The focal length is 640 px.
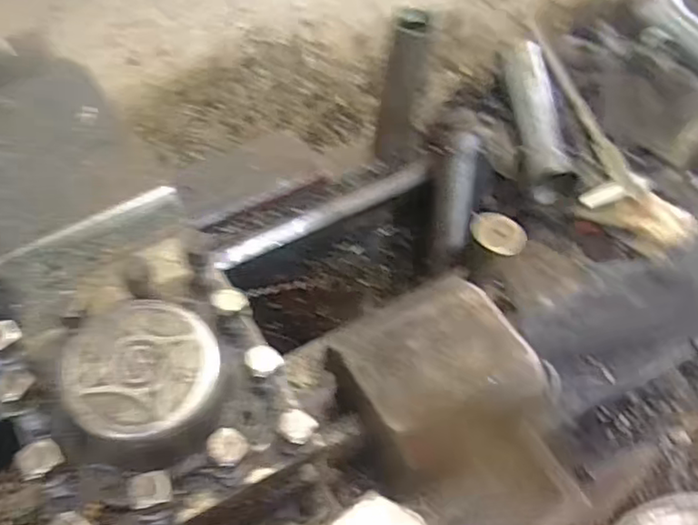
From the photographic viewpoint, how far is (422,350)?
48.8 cm

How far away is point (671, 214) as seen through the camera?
685mm

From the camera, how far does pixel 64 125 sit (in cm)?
65.0

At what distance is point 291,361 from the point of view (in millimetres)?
612

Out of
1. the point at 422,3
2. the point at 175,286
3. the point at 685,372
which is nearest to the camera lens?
the point at 175,286

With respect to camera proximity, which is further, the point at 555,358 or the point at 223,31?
the point at 223,31

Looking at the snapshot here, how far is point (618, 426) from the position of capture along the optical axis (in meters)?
0.933

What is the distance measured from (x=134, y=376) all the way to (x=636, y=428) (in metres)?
0.818

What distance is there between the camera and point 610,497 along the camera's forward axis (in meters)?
1.366

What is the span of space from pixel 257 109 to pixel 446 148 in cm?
101.9

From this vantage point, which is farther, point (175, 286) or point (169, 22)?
point (169, 22)

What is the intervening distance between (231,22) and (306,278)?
1.532 m

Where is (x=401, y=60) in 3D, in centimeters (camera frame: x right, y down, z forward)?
(5.2, -20.5, 66.7)

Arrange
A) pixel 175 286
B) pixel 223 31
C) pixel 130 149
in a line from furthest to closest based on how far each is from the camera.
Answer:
pixel 223 31, pixel 130 149, pixel 175 286

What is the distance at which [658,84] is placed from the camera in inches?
26.94

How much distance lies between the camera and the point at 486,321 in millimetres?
509

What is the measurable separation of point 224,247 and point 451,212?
26.4cm

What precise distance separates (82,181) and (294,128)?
101.6cm

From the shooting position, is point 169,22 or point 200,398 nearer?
point 200,398

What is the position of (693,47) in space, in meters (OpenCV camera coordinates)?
(0.372, -0.233, 0.743)

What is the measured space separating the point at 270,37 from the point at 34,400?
5.384 ft

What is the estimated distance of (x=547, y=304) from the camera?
65.1 centimetres

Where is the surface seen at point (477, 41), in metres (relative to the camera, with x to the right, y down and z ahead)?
(0.425, -0.738, 2.222)
